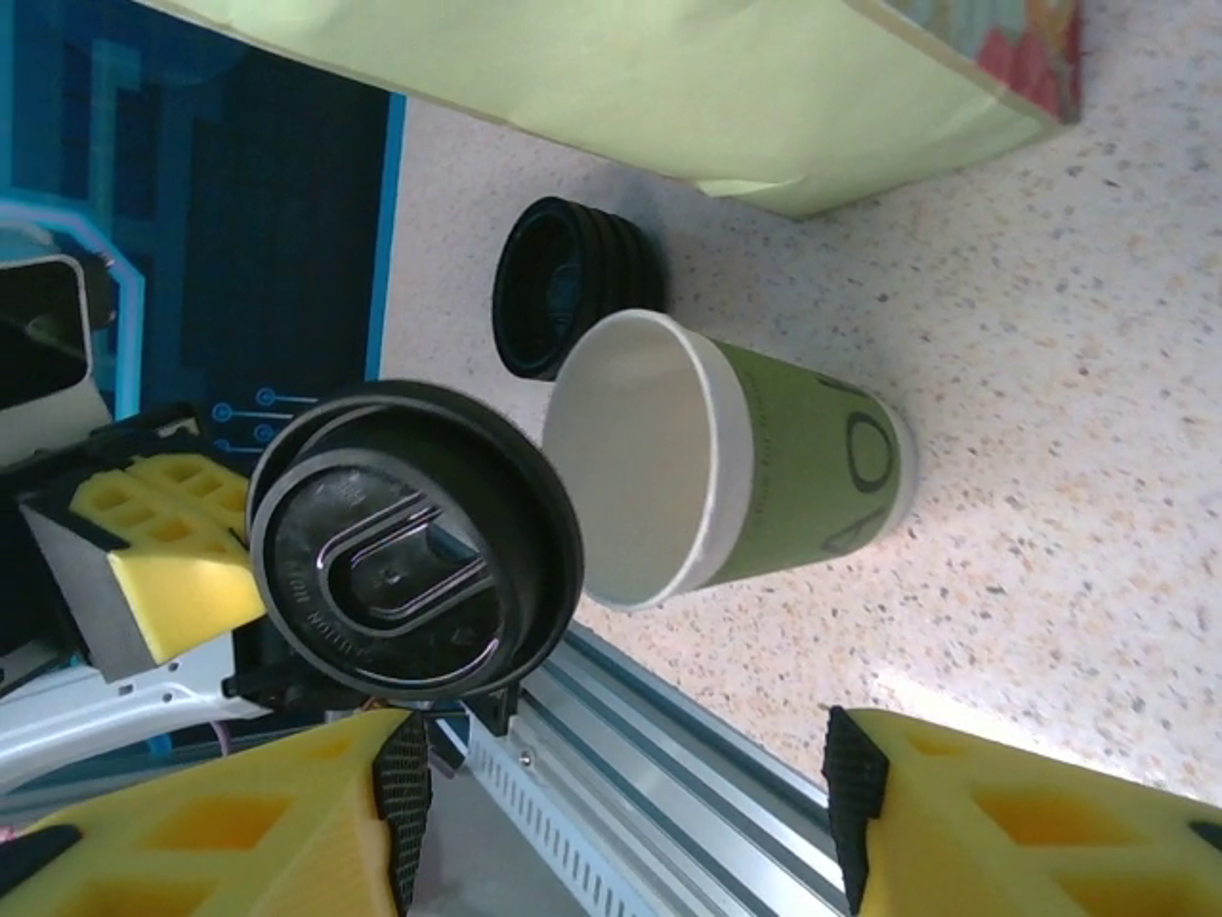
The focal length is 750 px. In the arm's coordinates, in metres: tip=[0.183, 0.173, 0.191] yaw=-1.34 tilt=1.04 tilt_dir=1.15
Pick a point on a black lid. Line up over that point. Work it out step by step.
Black lid: at (417, 543)
Where the gripper would land: (1169, 628)
Offset right in the picture ≈ -0.086 m
Offset up in the picture ≈ 0.024 m
Picture right, in the arm's axes = (cos(yaw), sin(yaw)) = (cos(-1.34), sin(-1.34)) = (0.229, -0.973)
Picture up, in the arm's axes = (-sin(yaw), cos(yaw)) = (0.973, 0.229)
Move = offset right · picture right + offset up · picture up = -0.086 · (0.229, -0.973) + 0.024 · (0.973, 0.229) = (0.004, 0.089) m
Goal = tip + move = (0.183, 0.173) + (0.004, 0.089) = (0.187, 0.262) m
Distance to move = √(0.004² + 0.089²) = 0.089 m
Lined up already (within 0.02 m)? 0.089 ≥ 0.02, so no
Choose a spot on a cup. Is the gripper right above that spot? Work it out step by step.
Cup: at (715, 463)
Where the gripper would land: (1169, 628)
Offset right in the picture ≈ -0.061 m
Offset up in the picture ≈ 0.044 m
Picture right, in the arm's axes = (cos(yaw), sin(yaw)) = (cos(-1.34), sin(-1.34)) = (0.229, -0.973)
Picture up, in the arm's axes = (-sin(yaw), cos(yaw)) = (0.973, 0.229)
Move = offset right · picture right + offset up · picture up = -0.061 · (0.229, -0.973) + 0.044 · (0.973, 0.229) = (0.029, 0.069) m
Goal = tip + move = (0.183, 0.173) + (0.029, 0.069) = (0.212, 0.242) m
Distance to move = √(0.029² + 0.069²) = 0.075 m
Lined up (within 0.02 m)? 0.075 ≥ 0.02, so no
